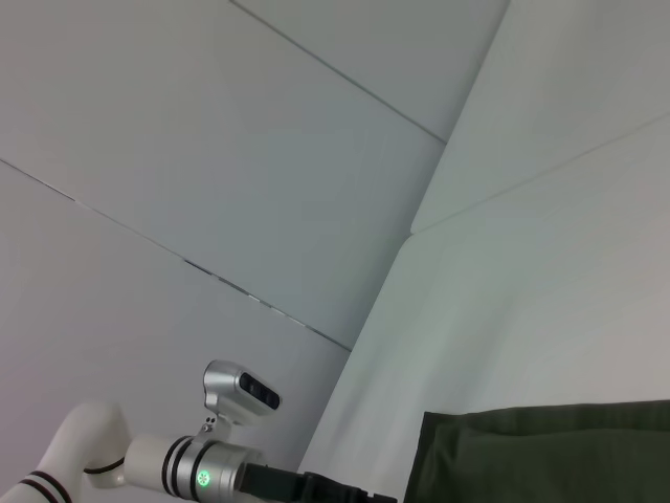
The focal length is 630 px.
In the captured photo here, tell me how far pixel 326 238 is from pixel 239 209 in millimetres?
153

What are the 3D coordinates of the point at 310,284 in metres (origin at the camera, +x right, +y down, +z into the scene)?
(-0.051, 0.050, 1.053)

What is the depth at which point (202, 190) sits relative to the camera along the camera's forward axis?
101.3 cm

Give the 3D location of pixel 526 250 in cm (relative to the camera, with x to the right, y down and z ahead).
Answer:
(18.9, -0.3, 65.0)

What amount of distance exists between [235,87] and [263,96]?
4.8 centimetres

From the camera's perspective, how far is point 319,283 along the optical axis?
41.65 inches

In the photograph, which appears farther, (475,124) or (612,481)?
(475,124)

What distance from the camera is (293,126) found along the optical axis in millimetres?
1066

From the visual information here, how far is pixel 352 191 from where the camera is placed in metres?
1.088

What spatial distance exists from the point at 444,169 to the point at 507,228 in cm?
35.3

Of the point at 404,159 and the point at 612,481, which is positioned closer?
the point at 612,481

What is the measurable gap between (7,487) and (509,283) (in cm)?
75.2

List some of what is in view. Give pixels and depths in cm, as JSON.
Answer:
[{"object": "green light", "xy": [203, 478], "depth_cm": 56.0}]

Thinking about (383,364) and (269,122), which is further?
(269,122)

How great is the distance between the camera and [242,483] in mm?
545

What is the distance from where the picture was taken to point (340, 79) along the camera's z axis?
3.601 feet

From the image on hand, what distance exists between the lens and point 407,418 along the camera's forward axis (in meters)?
0.693

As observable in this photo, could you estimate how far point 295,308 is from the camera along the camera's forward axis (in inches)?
41.04
